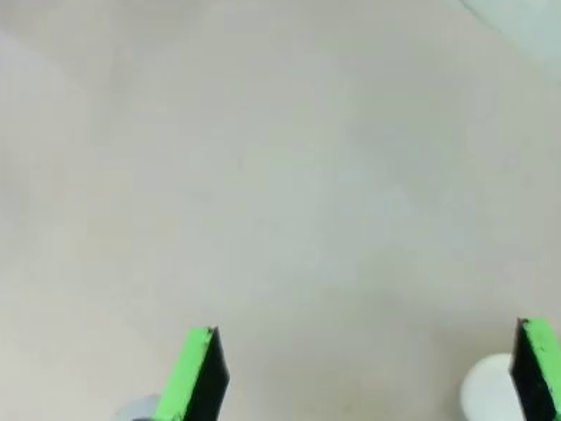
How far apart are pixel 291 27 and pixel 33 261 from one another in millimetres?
272

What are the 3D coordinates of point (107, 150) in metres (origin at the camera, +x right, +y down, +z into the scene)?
(-0.134, -0.045, 0.385)

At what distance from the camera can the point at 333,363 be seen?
354 mm

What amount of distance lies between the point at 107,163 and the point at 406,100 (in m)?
0.231

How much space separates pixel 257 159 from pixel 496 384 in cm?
23.9

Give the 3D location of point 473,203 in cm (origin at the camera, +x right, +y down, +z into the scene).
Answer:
(14.0, -0.5, 36.1)

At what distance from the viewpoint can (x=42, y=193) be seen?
38.5 cm

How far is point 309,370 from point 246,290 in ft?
0.235

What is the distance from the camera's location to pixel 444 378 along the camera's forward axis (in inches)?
13.64

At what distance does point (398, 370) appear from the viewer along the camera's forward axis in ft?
1.149

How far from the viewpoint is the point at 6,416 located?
0.366 metres

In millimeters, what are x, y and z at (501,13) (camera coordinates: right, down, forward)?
(623, -568, 1320)

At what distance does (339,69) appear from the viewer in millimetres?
381

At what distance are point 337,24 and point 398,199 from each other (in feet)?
0.472

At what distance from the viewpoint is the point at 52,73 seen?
1.303 ft

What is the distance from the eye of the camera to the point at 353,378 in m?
0.352

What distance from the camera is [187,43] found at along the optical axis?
391 mm
